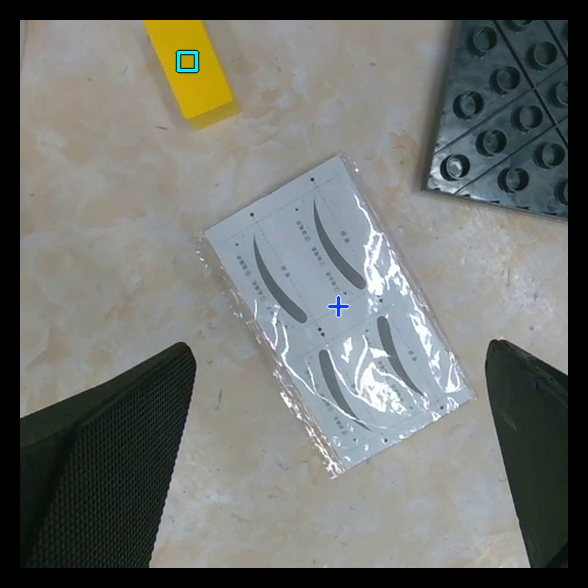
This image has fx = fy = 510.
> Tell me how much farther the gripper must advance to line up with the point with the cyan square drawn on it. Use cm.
14.5
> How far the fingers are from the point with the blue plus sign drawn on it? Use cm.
12.1
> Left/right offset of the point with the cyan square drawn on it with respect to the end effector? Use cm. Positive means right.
-7.0
